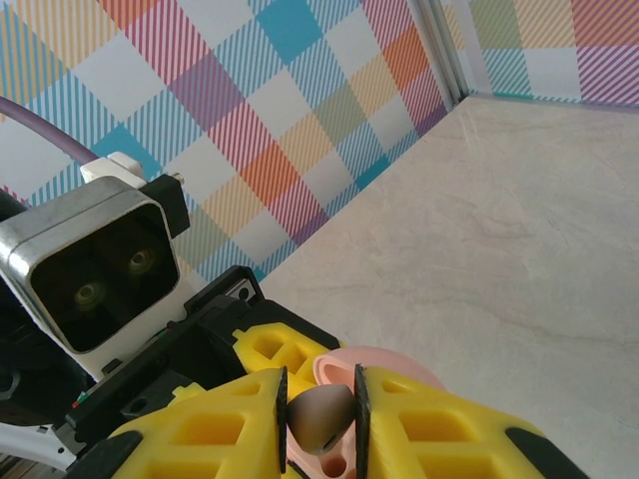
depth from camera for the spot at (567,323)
About 15.6 inches
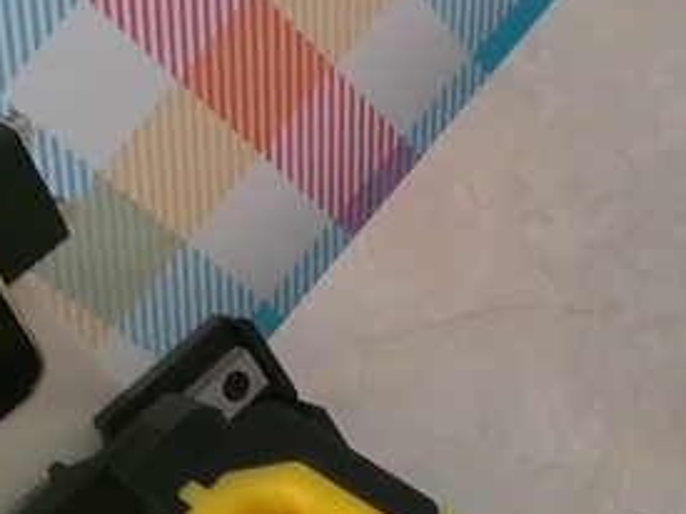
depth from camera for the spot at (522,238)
About 24.0 inches
